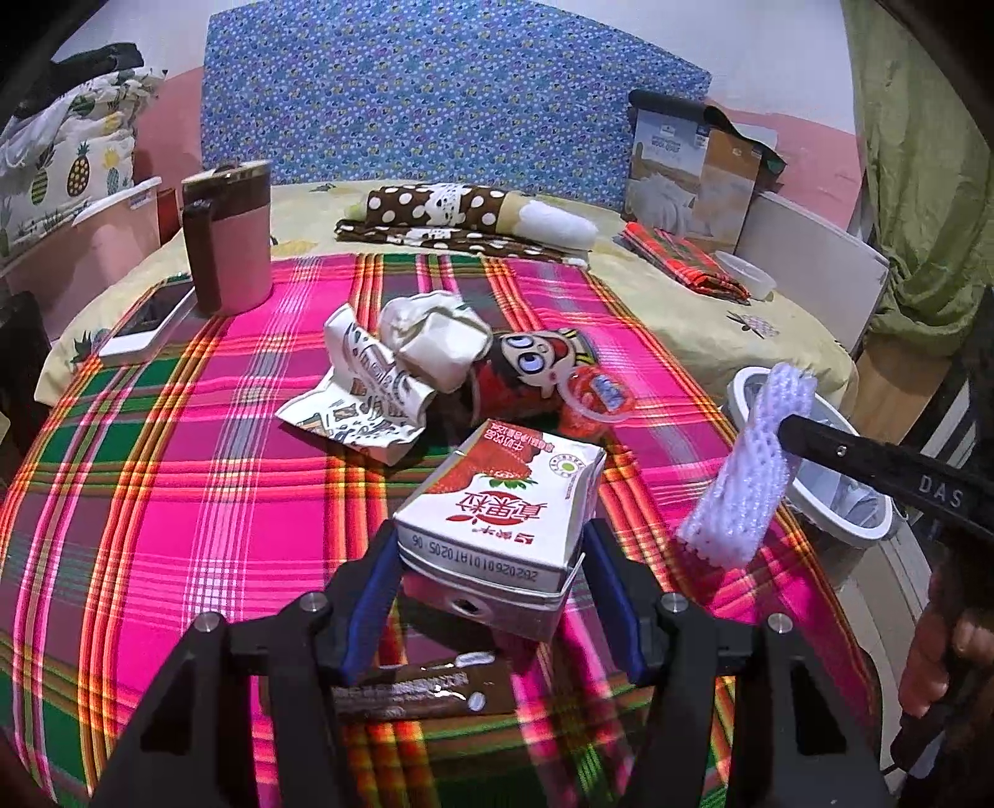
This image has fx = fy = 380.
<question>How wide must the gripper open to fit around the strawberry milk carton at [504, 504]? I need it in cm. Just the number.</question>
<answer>5.2</answer>
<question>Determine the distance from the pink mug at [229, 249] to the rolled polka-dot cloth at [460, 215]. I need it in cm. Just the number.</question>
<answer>50.8</answer>
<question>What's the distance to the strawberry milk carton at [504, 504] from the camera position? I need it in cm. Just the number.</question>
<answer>11.1</answer>
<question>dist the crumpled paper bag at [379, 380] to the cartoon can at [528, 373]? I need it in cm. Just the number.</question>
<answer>7.7</answer>
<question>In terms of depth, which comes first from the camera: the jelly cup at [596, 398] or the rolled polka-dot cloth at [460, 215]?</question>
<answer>jelly cup</answer>
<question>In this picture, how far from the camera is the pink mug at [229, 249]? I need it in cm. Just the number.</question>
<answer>23.4</answer>
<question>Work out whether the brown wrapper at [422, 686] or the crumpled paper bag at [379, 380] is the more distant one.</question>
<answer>crumpled paper bag</answer>
